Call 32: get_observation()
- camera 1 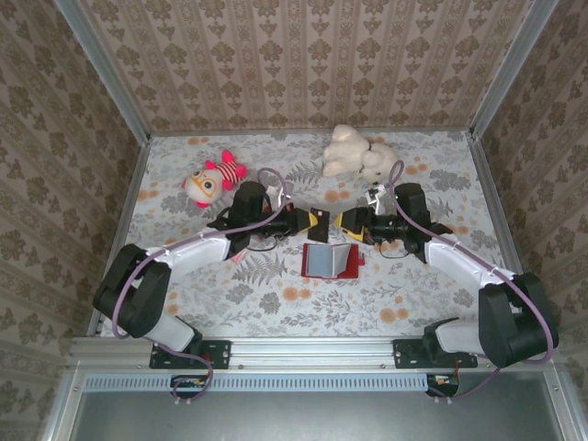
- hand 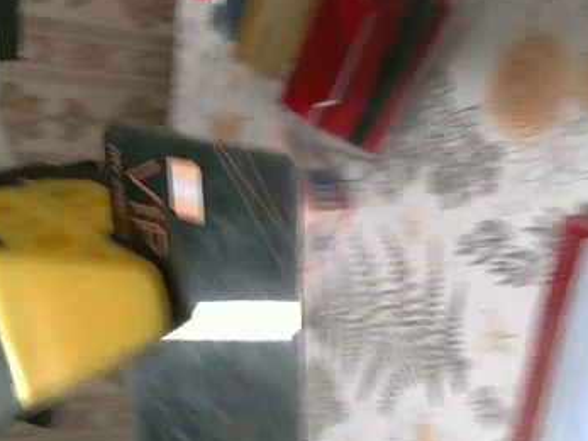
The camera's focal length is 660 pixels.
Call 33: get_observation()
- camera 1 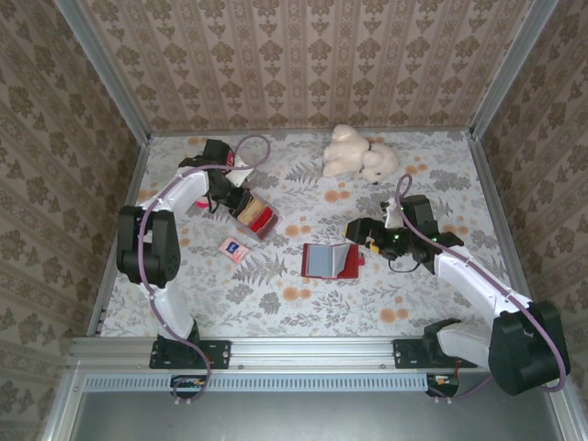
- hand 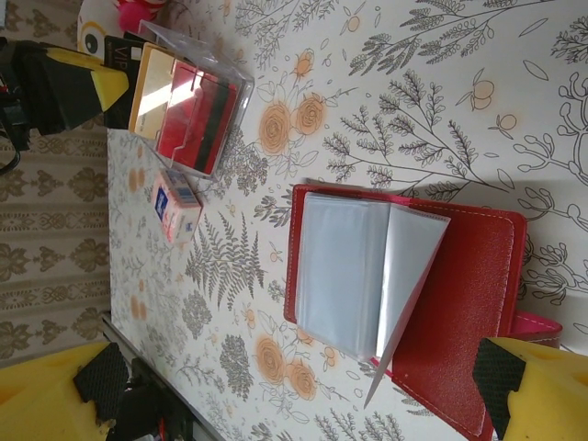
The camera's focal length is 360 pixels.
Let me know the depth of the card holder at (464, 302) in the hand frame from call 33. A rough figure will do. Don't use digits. Sixteen centimetres.
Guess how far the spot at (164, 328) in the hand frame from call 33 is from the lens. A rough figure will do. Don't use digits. Forty-eight centimetres.
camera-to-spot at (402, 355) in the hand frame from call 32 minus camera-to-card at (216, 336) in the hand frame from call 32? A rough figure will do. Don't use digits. Twenty centimetres.
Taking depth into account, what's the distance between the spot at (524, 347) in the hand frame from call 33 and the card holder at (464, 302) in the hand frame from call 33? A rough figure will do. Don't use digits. Eight centimetres.
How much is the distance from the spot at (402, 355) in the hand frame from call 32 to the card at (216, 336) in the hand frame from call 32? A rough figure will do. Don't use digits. Twenty-two centimetres.
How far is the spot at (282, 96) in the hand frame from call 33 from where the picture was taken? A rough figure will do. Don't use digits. Twenty-eight centimetres.
